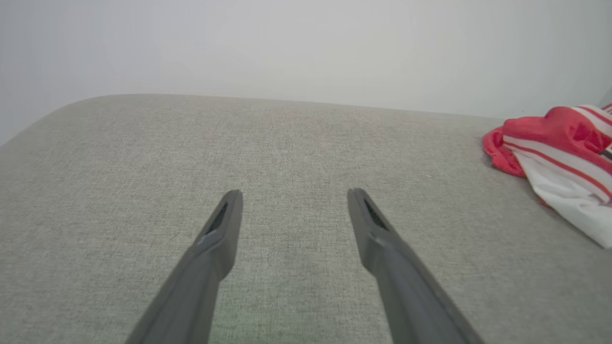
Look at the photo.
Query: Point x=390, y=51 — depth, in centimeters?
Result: 46.8 centimeters
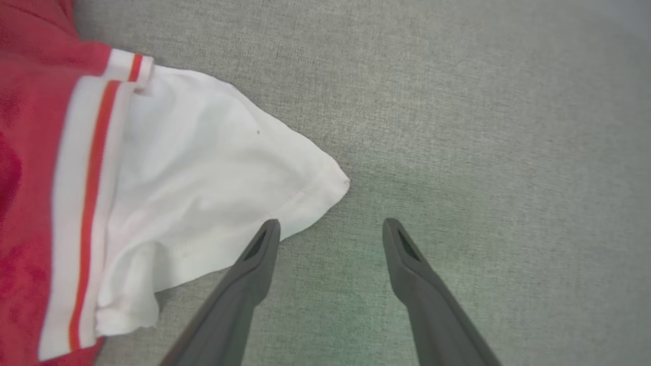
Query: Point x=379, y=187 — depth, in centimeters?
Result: 14.9 centimeters
